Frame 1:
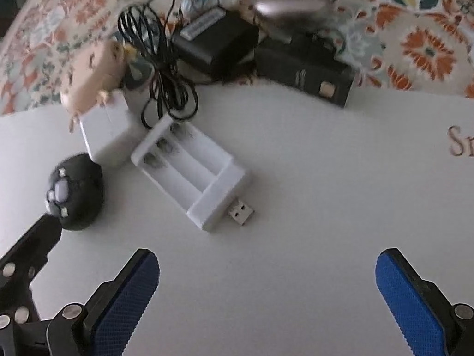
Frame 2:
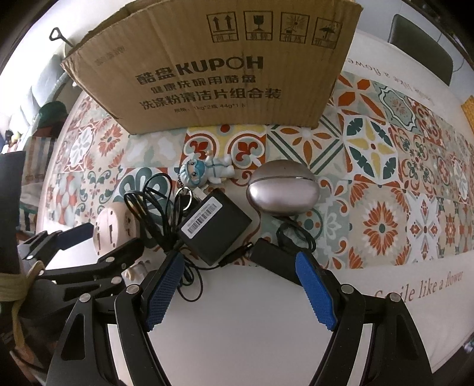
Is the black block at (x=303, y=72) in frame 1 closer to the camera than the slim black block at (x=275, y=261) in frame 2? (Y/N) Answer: N
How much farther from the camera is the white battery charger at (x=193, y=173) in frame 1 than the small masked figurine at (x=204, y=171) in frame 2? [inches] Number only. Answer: 1.0
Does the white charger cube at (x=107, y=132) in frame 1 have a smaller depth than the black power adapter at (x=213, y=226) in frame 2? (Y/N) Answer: N
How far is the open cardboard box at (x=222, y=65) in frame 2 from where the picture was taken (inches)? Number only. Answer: 4.1
